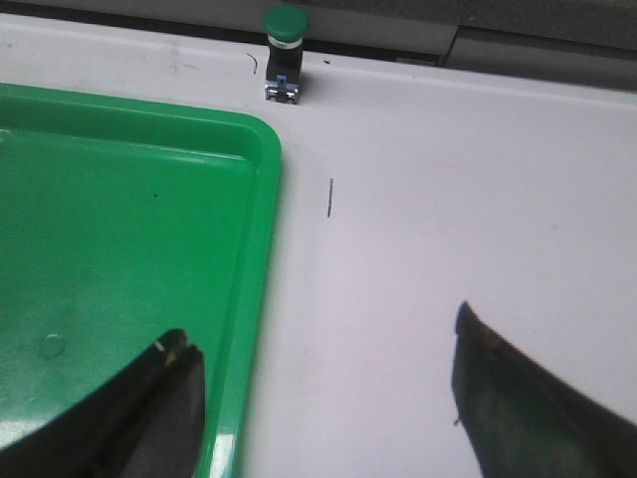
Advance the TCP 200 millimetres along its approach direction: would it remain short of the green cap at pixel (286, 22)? yes
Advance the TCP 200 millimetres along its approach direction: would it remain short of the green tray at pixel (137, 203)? yes
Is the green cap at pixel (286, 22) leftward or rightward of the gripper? left
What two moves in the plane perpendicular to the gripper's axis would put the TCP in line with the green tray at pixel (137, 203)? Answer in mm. left: 142 millimetres, down: 45 millimetres
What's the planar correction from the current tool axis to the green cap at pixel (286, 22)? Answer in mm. left: 29 millimetres, up: 86 millimetres
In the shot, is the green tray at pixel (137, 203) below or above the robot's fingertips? above
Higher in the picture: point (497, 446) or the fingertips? the fingertips
